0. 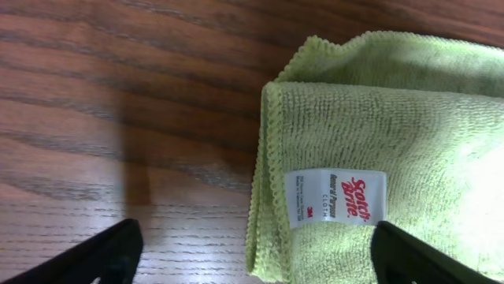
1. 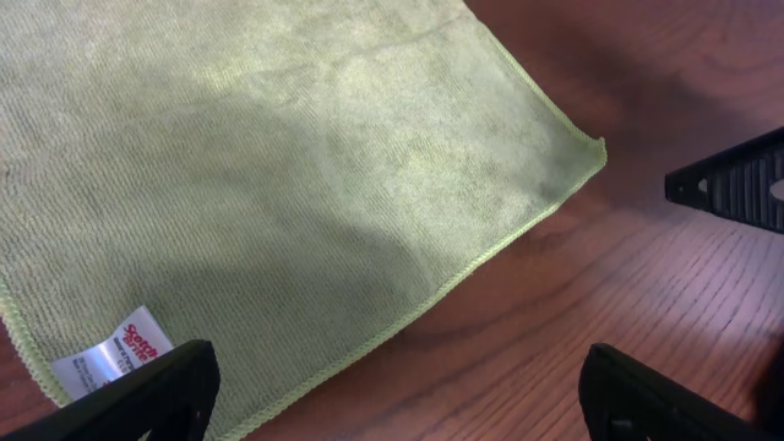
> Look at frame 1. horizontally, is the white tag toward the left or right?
Left.
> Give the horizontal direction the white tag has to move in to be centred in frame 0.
Left.
